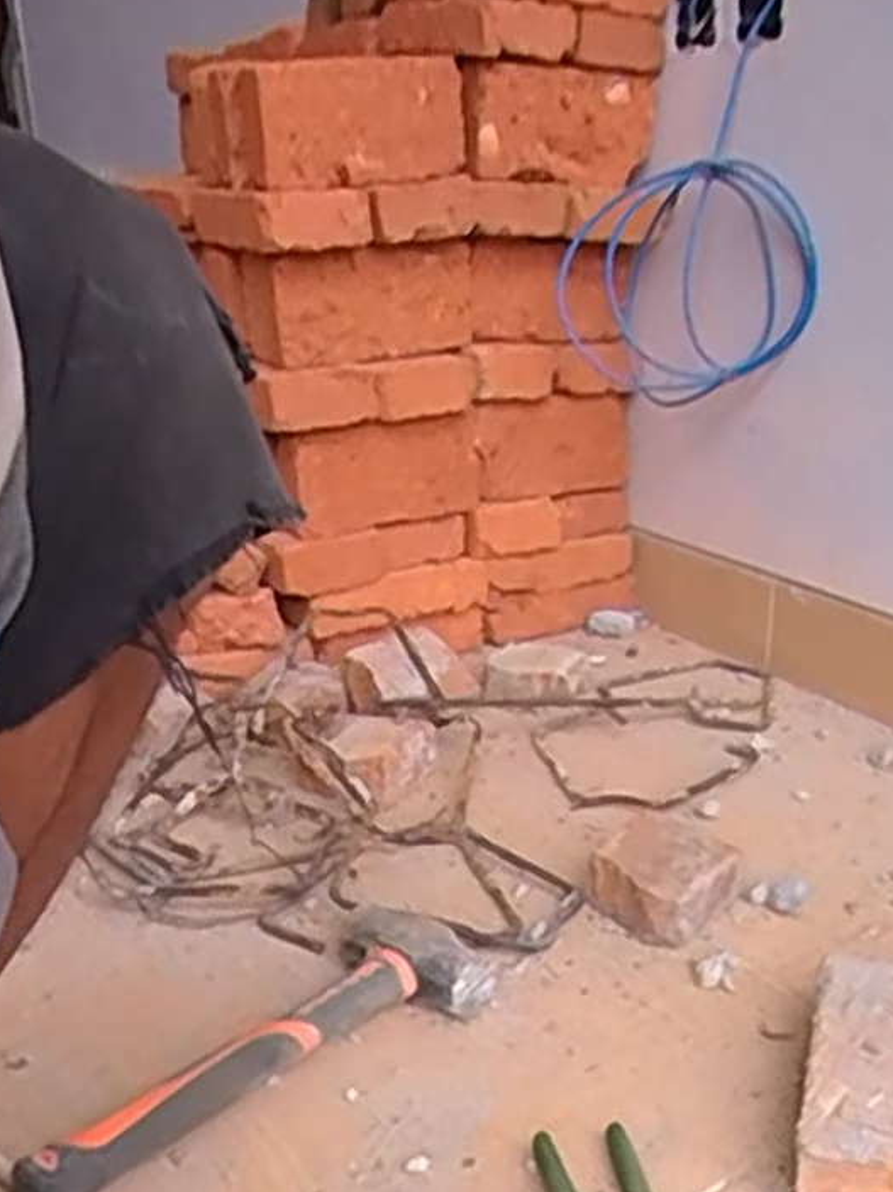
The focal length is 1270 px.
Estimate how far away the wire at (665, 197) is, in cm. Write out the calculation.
Edges: (755, 32), (658, 407)
Physical span ≈ 33.3 cm
Span in the image = sqrt((755 - 658)^2 + (407 - 32)^2) = 387 px
Distance from the camera = focal length * physical span / span in the image = 1270 * 33.3 / 387 = 109.3 cm
